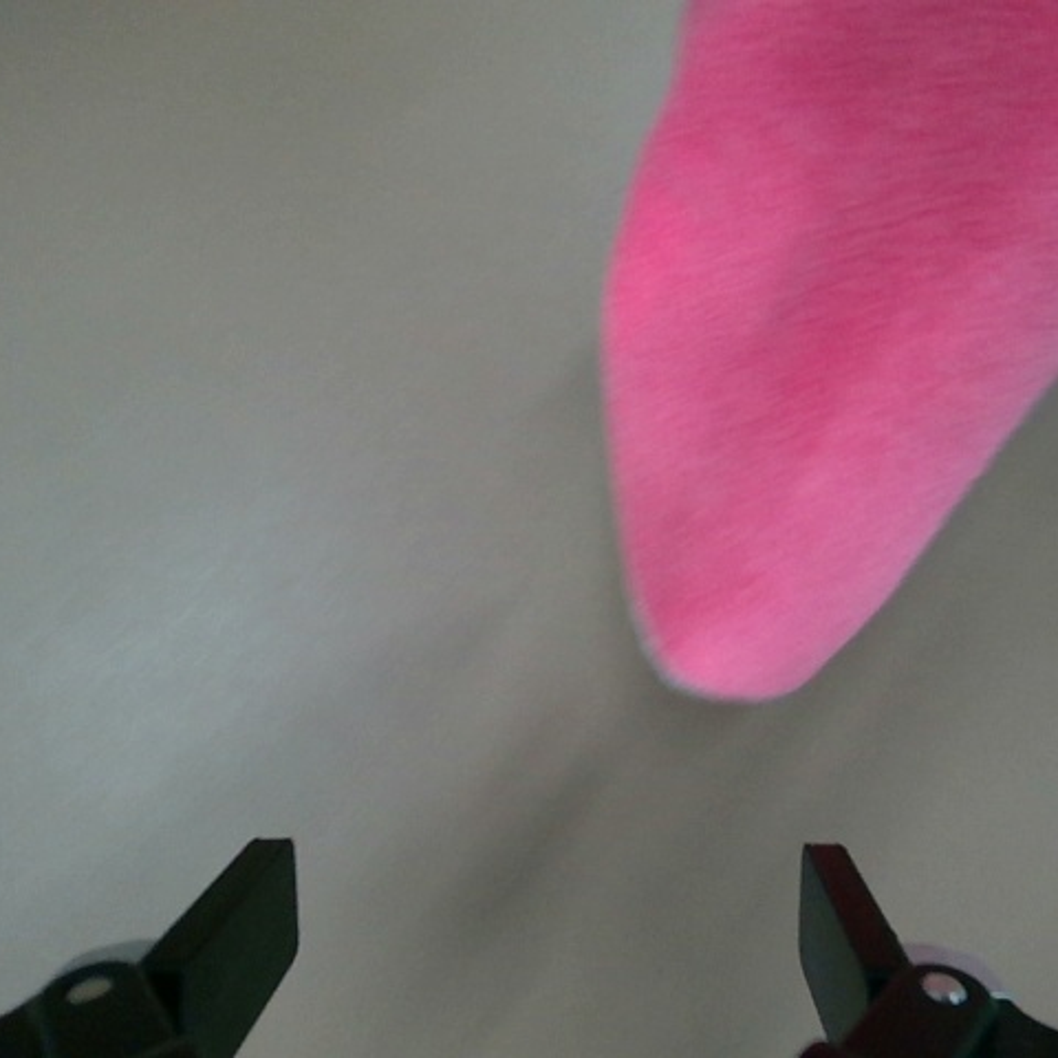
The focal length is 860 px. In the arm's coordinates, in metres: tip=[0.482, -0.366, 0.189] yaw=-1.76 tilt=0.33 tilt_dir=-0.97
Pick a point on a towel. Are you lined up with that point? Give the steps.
Towel: pixel (865, 375)
Where the gripper would land: (471, 757)
Gap right in the picture ≈ 0.061 m
Gap up in the picture ≈ 0.093 m
Picture right, in the arm's axes = (cos(yaw), sin(yaw)) = (cos(-1.76), sin(-1.76)) = (-0.188, -0.982)
Picture up, in the arm's axes = (-sin(yaw), cos(yaw)) = (0.982, -0.188)
Move = gap right × picture right + gap up × picture up = 0.061 × (-0.188, -0.982) + 0.093 × (0.982, -0.188) = (0.080, -0.077) m
New position = tip + move = (0.482, -0.366) + (0.080, -0.077) = (0.562, -0.443) m
Distance to move = √(0.080² + (-0.077)²) = 0.111 m
Lined up (within 0.02 m)? 0.111 ≥ 0.02, so no
